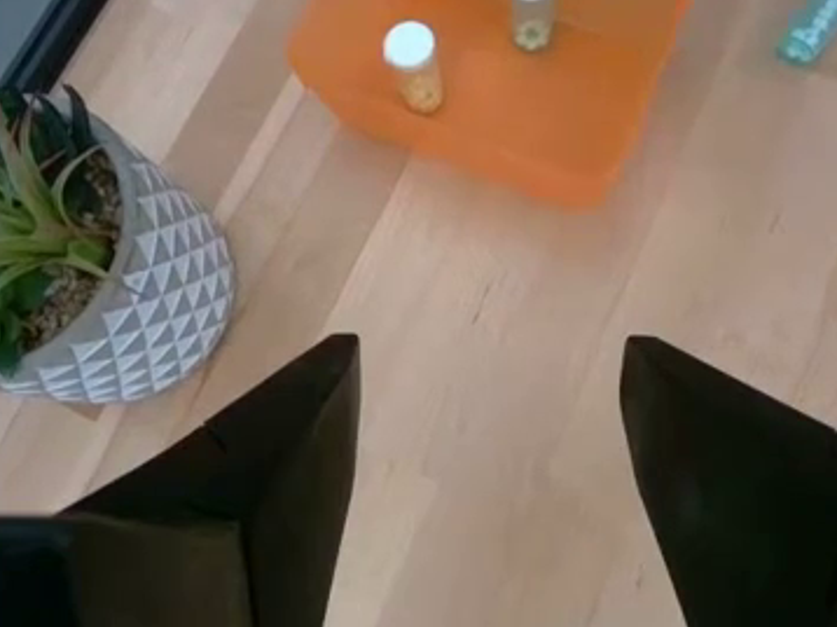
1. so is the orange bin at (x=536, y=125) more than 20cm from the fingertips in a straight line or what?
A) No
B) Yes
B
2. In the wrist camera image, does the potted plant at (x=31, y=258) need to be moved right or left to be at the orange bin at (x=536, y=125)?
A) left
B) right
B
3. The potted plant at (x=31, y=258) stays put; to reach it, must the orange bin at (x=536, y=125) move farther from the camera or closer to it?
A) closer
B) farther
A
